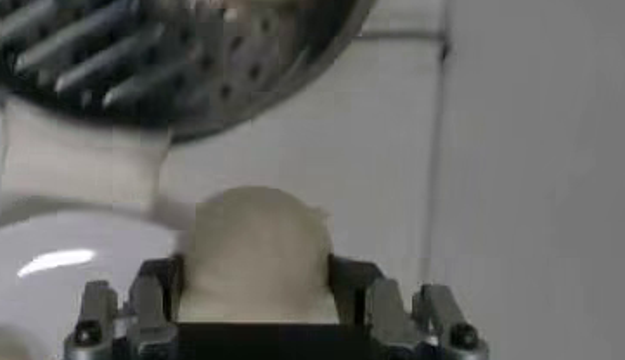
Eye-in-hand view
Check the photo: how much farther is the spot at pixel (615,348) than the spot at pixel (262,4)?
A. 22 in B. 12 in
B.
distance from camera to the spot at pixel (622,220)?
A. 12 in B. 3 in C. 6 in D. 27 in
D.
I need the actual distance from the spot at pixel (475,253) to the spot at pixel (383,19), not the on-screen one.
A. 10 in B. 3 in C. 18 in D. 6 in
A.
between the spot at pixel (75,303) and the spot at pixel (475,253) which is further from camera
A. the spot at pixel (475,253) B. the spot at pixel (75,303)
A.
how far apart the spot at pixel (615,348) and the spot at pixel (622,220)
A. 3 in B. 5 in C. 2 in D. 10 in
B.
In three-dimensional space, how far apart are the spot at pixel (262,4) and the spot at pixel (75,303)?
A. 11 in B. 21 in
A.
How far away from the viewer does the spot at pixel (584,250) sit?
A. 26 in B. 57 in C. 123 in
A.
What's the camera depth reading for the spot at pixel (383,19)?
A. 37 in B. 24 in
B.
